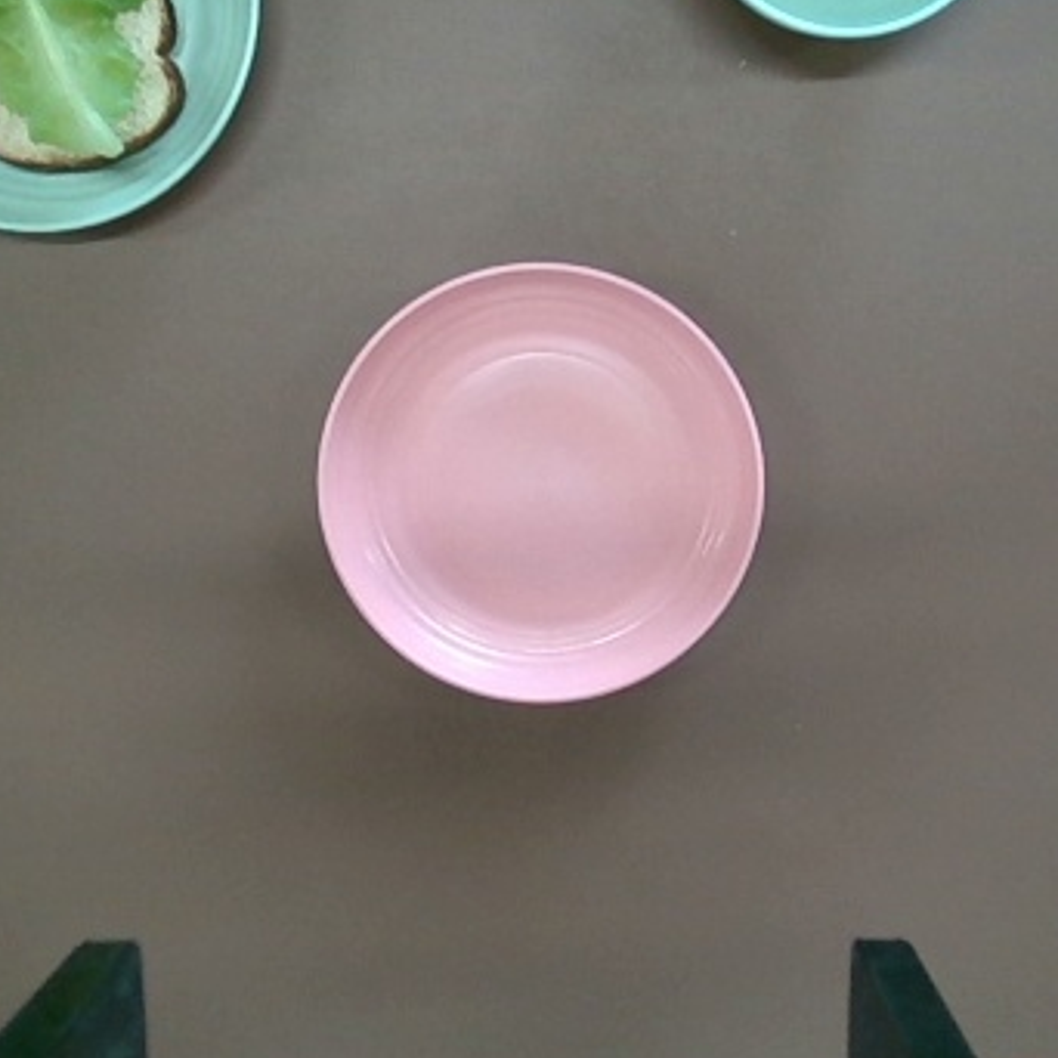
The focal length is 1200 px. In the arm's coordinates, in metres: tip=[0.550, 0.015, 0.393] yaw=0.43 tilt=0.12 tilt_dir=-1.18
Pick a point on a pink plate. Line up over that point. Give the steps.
Pink plate: at (542, 468)
Spot straight below the gripper: (556, 468)
Offset right in the picture: about -0.007 m
Offset up in the picture: about 0.000 m
Picture right, in the arm's axes = (cos(yaw), sin(yaw)) = (cos(0.43), sin(0.43)) = (0.909, 0.417)
Picture up, in the arm's axes = (-sin(yaw), cos(yaw)) = (-0.417, 0.909)
Move = offset right * picture right + offset up * picture up = -0.007 * (0.909, 0.417) + 0.000 * (-0.417, 0.909) = (-0.006, -0.003) m
Goal = tip + move = (0.550, 0.015) + (-0.006, -0.003) = (0.544, 0.012) m
Distance to move = sqrt((-0.006)^2 + (-0.003)^2) = 0.007 m
Lined up before moving (within 0.02 m)? 0.007 < 0.02, so yes
